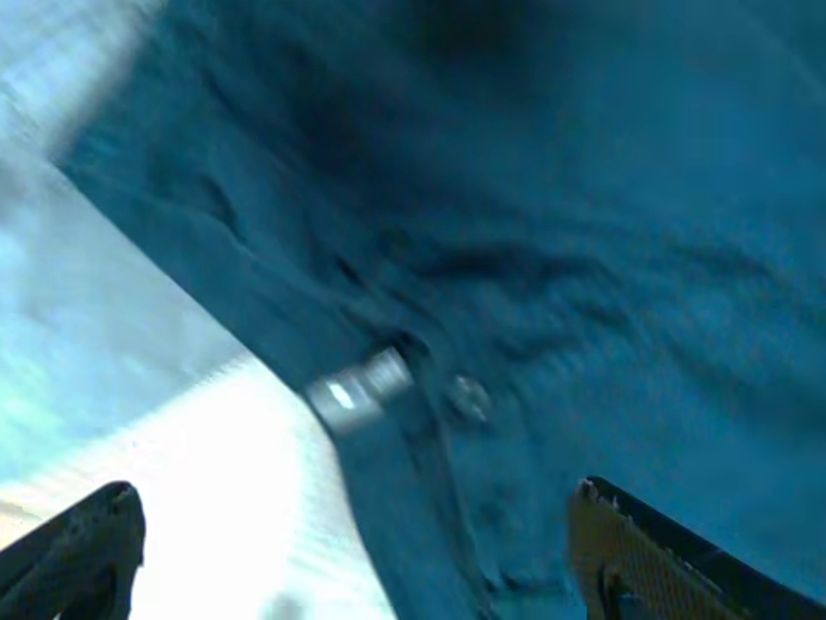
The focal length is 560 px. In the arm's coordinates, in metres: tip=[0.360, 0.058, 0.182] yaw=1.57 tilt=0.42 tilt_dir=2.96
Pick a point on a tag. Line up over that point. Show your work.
Tag: pixel (362, 388)
Spot straight below the gripper: (325, 361)
Error right in the image: about 0.019 m
Error up in the image: about -0.014 m
Image right, in the arm's axes = (cos(yaw), sin(yaw)) = (cos(1.57), sin(1.57)) = (0.001, 1.000)
Image up, in the arm's axes = (-sin(yaw), cos(yaw)) = (-1.000, 0.001)
Move = error right * image right + error up * image up = 0.019 * (0.001, 1.000) + (-0.014) * (-1.000, 0.001) = (0.014, 0.019) m
New position = tip + move = (0.360, 0.058) + (0.014, 0.019) = (0.374, 0.077) m
Length of the move = sqrt(0.014^2 + 0.019^2) = 0.024 m
Lined up already (within 0.02 m)? 0.024 >= 0.02, so no
